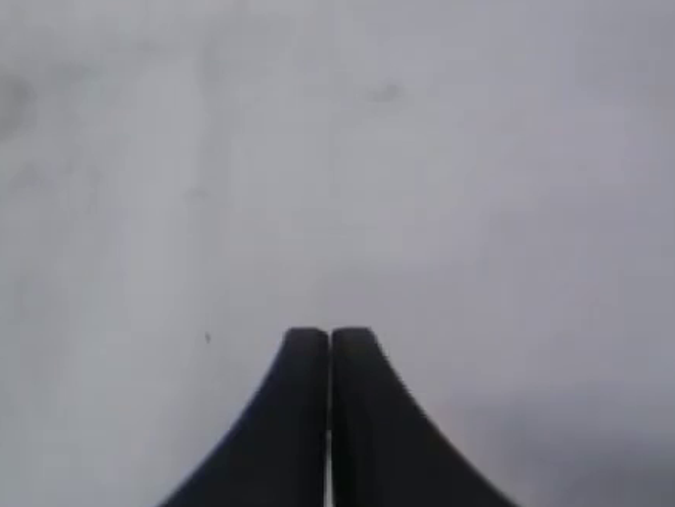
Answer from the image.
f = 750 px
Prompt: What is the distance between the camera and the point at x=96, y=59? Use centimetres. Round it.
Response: approximately 26 centimetres

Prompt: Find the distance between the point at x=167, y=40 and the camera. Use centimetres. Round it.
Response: approximately 25 centimetres

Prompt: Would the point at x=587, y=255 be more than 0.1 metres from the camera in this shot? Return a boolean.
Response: true

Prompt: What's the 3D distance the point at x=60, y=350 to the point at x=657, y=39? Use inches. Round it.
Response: approximately 8 inches

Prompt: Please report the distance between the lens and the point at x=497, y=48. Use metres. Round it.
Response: approximately 0.23 metres

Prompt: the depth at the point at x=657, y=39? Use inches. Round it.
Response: approximately 9 inches

